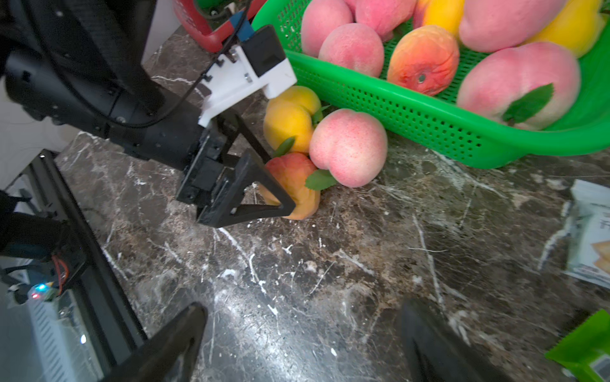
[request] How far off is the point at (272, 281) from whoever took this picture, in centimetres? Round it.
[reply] 25 cm
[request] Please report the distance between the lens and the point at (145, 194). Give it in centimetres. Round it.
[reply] 37 cm
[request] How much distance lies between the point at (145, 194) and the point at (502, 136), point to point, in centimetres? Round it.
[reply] 47 cm
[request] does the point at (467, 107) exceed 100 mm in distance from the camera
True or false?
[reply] true
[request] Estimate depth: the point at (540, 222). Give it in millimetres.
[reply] 201 mm
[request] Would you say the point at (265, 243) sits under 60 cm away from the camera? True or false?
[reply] true
